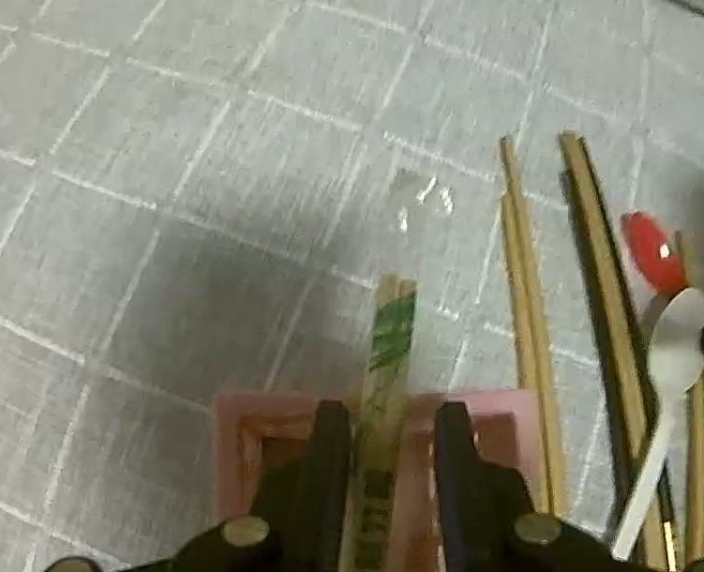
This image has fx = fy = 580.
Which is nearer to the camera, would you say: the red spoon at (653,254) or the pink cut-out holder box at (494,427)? pink cut-out holder box
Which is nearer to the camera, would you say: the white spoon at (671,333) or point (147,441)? point (147,441)
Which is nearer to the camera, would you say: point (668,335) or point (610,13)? point (668,335)
